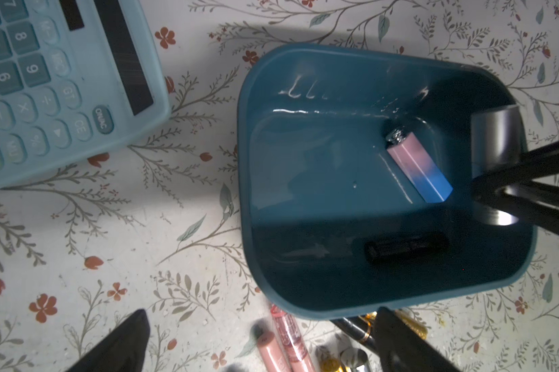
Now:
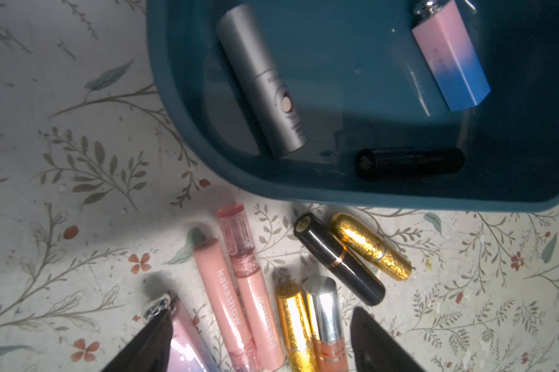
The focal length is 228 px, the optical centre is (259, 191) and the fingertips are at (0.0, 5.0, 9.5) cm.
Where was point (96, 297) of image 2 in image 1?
out of view
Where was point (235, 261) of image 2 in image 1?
[289, 349]
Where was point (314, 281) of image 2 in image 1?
[349, 353]
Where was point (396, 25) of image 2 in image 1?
[375, 143]
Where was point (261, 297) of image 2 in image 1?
out of view
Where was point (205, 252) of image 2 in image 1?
[266, 346]
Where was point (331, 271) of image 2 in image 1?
[361, 344]
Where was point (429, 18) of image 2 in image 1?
[397, 144]
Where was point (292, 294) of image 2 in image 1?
[335, 369]
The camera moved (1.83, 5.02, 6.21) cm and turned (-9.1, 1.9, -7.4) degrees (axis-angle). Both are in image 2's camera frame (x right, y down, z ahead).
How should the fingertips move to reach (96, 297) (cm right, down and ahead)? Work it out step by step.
Match in image 1: out of view, so can't triangulate
Depth by eye ~ 12.9 cm
Right of the camera ~ -9.3 cm
Down from the camera ~ 5.7 cm
Offset = (right, down, depth) - fingertips = (-9.3, 5.7, 12.9) - (0.0, 5.0, 9.5) = (-9.3, 0.7, 3.4) cm
Between the fingers? no
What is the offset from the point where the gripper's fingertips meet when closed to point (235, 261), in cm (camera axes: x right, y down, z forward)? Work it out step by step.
Match in image 1: (289, 349)
Lens distortion: small, but non-square pixels can throw off triangulation
Depth by eye ~ 13.6 cm
Right of the camera ~ -1.4 cm
Down from the camera ~ 3.9 cm
Offset = (right, down, depth) - fingertips = (-1.4, 3.9, 13.6) - (0.0, 5.0, 9.5) = (-1.4, -1.1, 4.1) cm
Between the fingers? no
